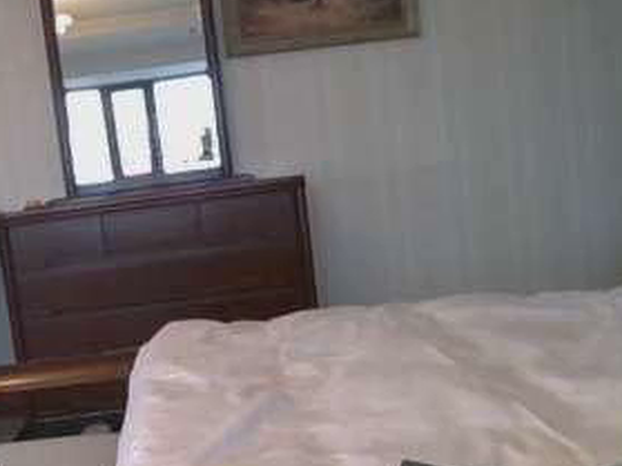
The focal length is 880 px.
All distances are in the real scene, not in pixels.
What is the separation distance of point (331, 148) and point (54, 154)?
116.6 centimetres

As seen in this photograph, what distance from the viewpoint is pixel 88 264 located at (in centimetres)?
318.5

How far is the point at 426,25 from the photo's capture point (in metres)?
3.847

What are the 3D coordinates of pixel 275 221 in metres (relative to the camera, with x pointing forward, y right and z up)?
(3.290, -0.139, 0.041)

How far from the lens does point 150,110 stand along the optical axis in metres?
3.643

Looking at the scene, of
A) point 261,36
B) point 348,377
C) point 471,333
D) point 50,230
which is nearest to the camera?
point 348,377

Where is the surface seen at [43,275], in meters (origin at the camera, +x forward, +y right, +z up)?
(3.158, -0.990, -0.154)

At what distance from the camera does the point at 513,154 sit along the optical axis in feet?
12.923

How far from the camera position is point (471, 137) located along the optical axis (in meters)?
3.905

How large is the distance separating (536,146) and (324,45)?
39.13 inches

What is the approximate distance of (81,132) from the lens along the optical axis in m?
3.590

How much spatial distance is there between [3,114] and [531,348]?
110.41 inches

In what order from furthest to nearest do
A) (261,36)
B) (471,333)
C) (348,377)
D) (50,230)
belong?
(261,36), (50,230), (471,333), (348,377)

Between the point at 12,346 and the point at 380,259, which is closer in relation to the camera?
the point at 12,346

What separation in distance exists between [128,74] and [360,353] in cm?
253.0

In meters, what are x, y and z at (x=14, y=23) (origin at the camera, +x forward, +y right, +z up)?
(3.551, -1.228, 0.877)

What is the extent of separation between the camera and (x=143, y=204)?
126.57 inches

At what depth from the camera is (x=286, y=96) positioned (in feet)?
12.345

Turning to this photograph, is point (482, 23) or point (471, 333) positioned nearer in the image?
point (471, 333)

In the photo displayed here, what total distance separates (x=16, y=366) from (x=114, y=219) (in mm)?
1494

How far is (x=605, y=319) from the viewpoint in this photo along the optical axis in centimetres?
157.9

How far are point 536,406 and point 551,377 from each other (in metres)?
0.157
